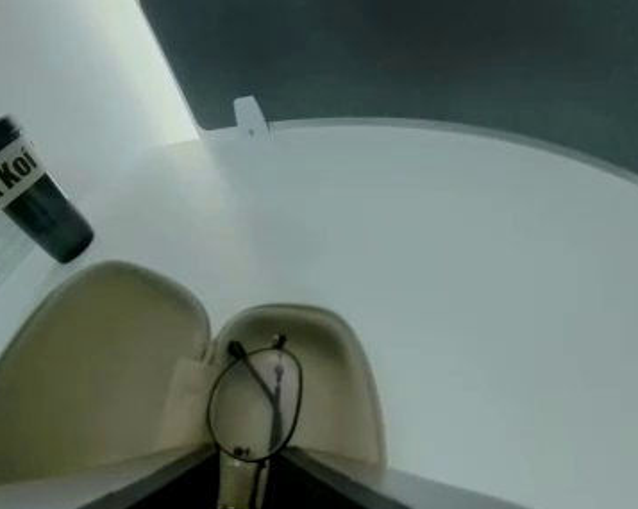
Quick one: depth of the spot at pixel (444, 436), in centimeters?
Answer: about 11.1 centimeters
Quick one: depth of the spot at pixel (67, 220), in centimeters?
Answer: about 24.1 centimeters
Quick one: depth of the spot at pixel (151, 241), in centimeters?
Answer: about 26.1 centimeters
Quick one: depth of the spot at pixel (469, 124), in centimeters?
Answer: about 28.4 centimeters
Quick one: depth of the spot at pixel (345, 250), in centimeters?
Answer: about 20.7 centimeters
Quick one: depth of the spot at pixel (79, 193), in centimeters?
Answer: about 42.4 centimeters
